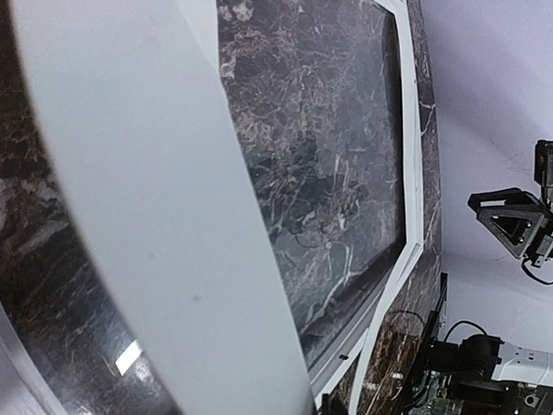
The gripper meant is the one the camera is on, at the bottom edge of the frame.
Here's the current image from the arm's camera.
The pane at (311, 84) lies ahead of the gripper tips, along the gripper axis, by 16 centimetres.
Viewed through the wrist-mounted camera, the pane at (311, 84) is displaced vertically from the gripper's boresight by 9 centimetres up.
